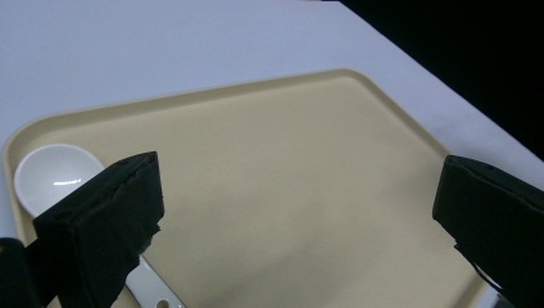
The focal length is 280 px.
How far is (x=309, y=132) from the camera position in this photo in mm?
285

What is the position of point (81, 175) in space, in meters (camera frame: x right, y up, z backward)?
(-0.119, -0.013, -0.173)

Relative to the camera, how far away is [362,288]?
0.642ft

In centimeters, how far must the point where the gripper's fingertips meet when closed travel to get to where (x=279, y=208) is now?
10.9

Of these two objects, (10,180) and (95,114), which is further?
(95,114)

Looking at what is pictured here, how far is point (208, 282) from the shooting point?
0.550 ft

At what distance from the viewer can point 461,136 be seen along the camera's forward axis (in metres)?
0.38

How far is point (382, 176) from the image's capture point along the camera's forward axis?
278 mm

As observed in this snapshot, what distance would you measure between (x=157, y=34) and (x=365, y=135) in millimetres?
265

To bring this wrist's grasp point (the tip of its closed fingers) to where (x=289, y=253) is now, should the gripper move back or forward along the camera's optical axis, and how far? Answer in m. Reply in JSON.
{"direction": "forward", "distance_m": 0.082}

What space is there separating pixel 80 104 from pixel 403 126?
344mm

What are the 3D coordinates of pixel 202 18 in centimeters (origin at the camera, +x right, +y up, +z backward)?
(-9.4, 18.3, -37.3)

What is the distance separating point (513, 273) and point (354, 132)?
254 mm

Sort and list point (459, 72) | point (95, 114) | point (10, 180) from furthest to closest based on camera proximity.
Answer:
point (459, 72) > point (95, 114) > point (10, 180)

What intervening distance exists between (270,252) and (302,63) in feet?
0.88

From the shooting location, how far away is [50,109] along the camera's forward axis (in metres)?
0.21

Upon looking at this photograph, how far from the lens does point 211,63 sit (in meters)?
0.32

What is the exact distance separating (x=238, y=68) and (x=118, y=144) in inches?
6.51

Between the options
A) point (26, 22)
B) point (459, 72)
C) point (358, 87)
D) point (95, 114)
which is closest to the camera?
point (95, 114)

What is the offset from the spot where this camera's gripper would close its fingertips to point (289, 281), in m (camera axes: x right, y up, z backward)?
(0.002, -0.077, -0.070)

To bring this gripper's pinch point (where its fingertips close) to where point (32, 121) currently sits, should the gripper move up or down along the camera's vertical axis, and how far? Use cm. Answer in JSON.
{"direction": "up", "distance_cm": 3.0}

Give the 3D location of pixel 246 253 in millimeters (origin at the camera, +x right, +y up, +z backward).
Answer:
(-17, -66, -187)

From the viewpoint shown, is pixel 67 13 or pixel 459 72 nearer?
pixel 67 13

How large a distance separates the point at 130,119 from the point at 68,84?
0.215ft

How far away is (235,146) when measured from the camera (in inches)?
9.57

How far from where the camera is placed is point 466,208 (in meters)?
0.07
